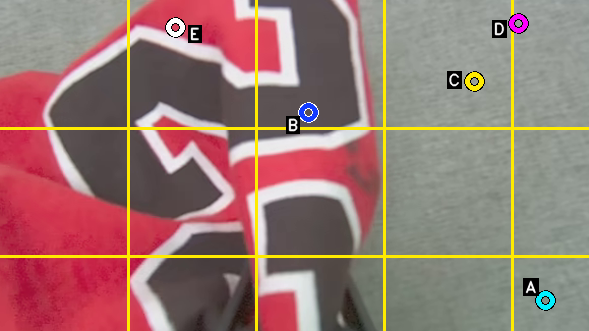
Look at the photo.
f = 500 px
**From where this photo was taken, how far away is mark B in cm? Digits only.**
8.6

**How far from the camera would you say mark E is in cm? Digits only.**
10.8

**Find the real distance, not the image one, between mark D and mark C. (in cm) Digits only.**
3.0

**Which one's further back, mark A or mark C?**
mark C

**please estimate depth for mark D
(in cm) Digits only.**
18.6

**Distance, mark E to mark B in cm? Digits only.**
4.0

